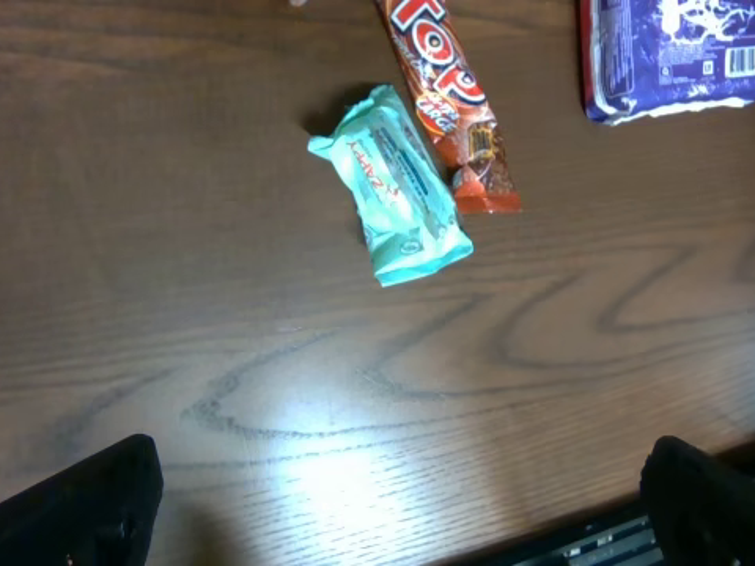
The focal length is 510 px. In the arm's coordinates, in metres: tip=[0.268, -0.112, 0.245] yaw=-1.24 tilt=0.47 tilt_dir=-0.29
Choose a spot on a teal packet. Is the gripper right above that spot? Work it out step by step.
Teal packet: pixel (417, 241)
Spot straight below the gripper: (288, 303)
Gap right in the picture ~ 0.075 m
Gap up in the picture ~ 0.042 m
Picture right, in the arm's axes = (cos(yaw), sin(yaw)) = (cos(-1.24), sin(-1.24)) = (0.325, -0.946)
Picture up, in the arm's axes = (-sin(yaw), cos(yaw)) = (0.946, 0.325)
Move = gap right * picture right + gap up * picture up = 0.075 * (0.325, -0.946) + 0.042 * (0.946, 0.325) = (0.064, -0.057) m
Goal = tip + move = (0.268, -0.112) + (0.064, -0.057) = (0.332, -0.169) m
Distance to move = sqrt(0.064**2 + (-0.057)**2) = 0.086 m
Lined up (within 0.02 m)? 0.086 >= 0.02, so no
